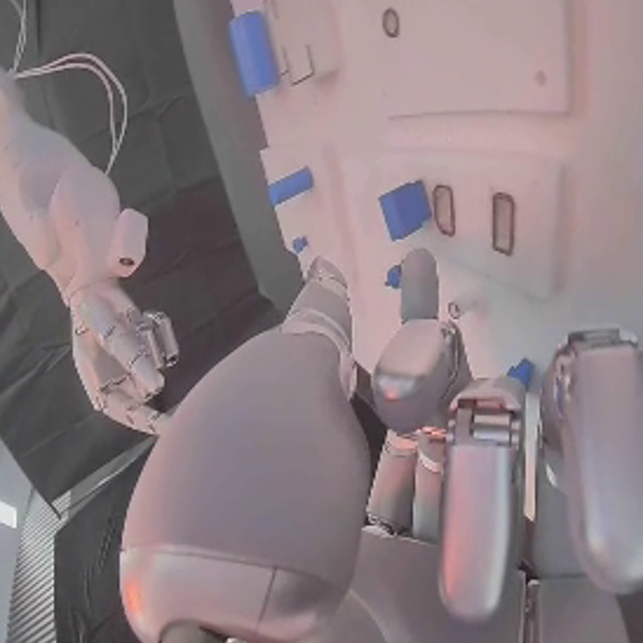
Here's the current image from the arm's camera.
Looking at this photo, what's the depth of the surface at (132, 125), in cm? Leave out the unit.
89.0
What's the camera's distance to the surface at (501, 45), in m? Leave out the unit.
0.093
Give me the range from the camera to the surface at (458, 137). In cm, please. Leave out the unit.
13.6
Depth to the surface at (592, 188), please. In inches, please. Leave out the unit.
3.5
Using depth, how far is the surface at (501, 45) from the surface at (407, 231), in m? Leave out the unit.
0.085
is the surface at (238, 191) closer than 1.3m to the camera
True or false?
true
